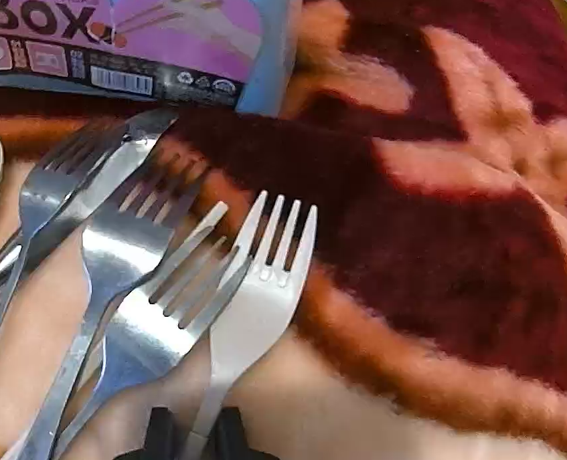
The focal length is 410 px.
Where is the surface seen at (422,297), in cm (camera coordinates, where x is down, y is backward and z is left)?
(2.1, -13.4, -4.8)

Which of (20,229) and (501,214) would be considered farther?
(501,214)

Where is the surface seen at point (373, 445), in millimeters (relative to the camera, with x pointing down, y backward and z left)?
(65, -114, -31)

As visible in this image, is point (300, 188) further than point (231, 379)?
Yes

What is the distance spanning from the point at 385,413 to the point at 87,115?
0.158m

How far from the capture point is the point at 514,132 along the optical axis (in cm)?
18.1

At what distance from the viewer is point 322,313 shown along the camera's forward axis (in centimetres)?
12.9

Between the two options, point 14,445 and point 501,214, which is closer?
point 14,445

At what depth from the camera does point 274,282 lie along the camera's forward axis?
0.129 m

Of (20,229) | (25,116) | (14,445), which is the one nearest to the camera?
(14,445)

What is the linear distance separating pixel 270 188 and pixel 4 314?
0.103 m

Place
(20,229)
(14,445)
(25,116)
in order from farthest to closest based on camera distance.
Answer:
(25,116) > (20,229) > (14,445)

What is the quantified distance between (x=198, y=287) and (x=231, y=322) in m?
0.015

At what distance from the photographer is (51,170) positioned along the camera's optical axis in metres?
0.129

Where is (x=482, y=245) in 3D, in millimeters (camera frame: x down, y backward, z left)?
(2, -145, -77)

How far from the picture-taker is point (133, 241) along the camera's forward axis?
11.8 cm

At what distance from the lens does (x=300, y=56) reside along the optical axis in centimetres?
18.9

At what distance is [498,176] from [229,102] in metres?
0.116

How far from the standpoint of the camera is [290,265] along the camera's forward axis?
0.133 meters

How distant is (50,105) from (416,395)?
0.183 metres

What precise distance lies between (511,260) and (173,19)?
0.147m

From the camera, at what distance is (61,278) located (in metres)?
0.124

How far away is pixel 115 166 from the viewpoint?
139 mm
